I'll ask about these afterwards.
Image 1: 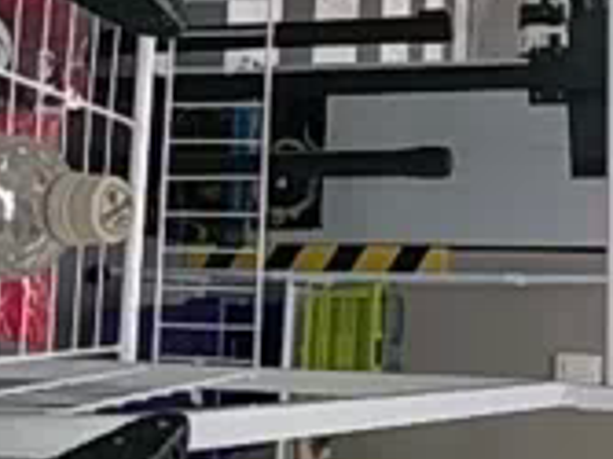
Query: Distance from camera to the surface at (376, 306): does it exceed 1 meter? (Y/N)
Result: Y
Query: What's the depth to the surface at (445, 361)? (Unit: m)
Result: 2.2
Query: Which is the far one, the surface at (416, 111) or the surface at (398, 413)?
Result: surface at (416, 111)
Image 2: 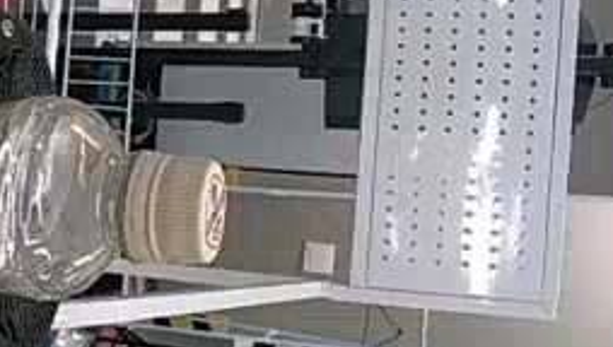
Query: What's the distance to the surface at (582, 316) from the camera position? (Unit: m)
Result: 2.1
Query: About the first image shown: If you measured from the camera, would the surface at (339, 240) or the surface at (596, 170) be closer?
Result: surface at (596, 170)
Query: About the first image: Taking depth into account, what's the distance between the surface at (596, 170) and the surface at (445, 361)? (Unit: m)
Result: 0.9
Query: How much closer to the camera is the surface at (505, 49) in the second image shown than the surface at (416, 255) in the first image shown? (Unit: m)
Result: 1.7
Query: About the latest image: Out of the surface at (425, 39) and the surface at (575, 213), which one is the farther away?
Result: surface at (575, 213)
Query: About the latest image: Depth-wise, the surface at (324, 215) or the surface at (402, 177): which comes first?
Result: surface at (402, 177)
